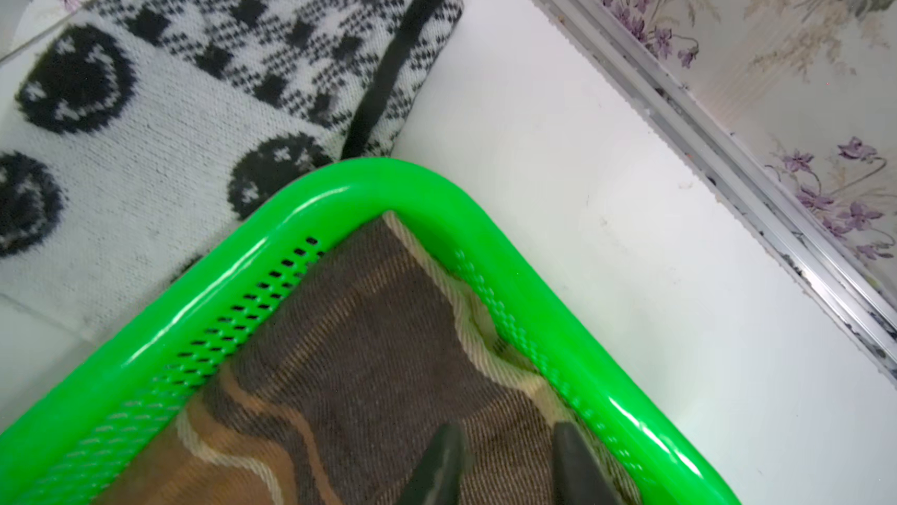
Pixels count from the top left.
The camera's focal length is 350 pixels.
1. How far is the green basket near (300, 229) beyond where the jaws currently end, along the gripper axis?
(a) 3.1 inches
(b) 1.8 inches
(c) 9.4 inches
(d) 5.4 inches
(a) 3.1 inches
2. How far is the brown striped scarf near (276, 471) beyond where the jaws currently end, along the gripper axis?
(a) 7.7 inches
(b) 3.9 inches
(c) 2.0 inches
(c) 2.0 inches
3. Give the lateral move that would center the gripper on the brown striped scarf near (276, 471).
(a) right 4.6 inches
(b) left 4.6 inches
(b) left 4.6 inches
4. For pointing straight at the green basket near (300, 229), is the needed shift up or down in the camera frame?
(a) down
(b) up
(b) up
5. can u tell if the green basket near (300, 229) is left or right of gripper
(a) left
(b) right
(a) left
